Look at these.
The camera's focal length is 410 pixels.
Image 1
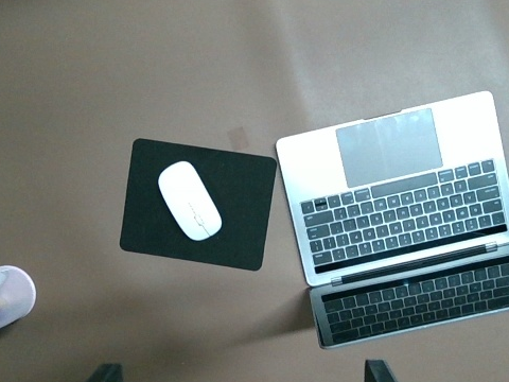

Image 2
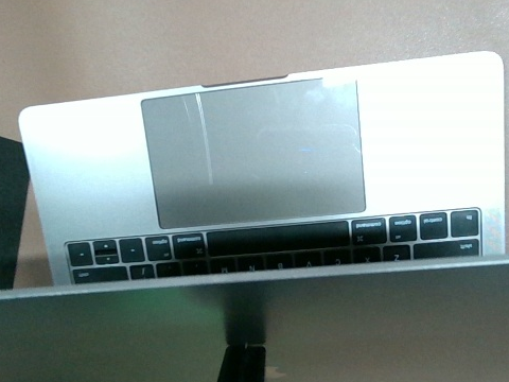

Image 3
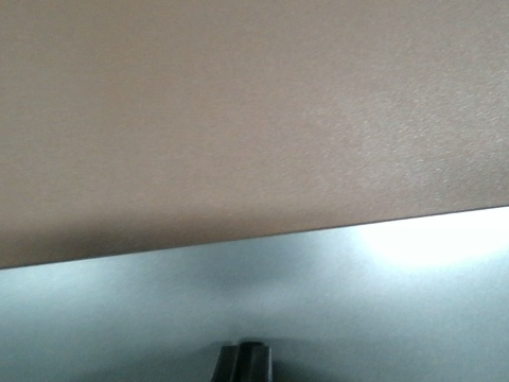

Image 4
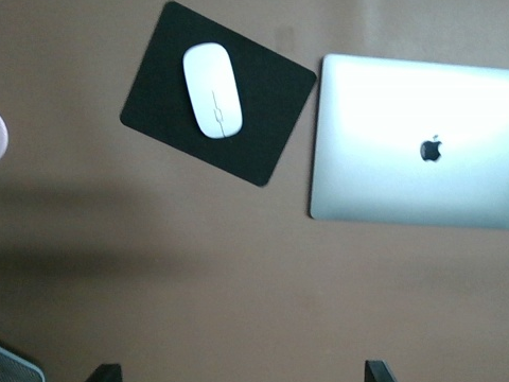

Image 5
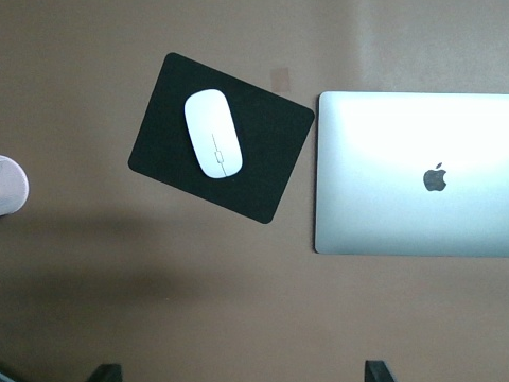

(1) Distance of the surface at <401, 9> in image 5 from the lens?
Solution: 51.4 cm
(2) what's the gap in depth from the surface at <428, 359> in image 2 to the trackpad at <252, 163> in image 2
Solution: 7.4 cm
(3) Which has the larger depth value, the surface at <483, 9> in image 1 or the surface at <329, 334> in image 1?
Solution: the surface at <483, 9> in image 1
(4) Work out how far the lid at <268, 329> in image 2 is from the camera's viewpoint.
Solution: 14.6 cm
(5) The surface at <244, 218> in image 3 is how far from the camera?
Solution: 17.4 cm
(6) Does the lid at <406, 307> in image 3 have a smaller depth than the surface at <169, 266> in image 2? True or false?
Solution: true
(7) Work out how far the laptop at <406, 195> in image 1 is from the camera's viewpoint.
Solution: 55.9 cm
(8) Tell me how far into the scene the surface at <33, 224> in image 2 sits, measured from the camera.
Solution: 29.6 cm
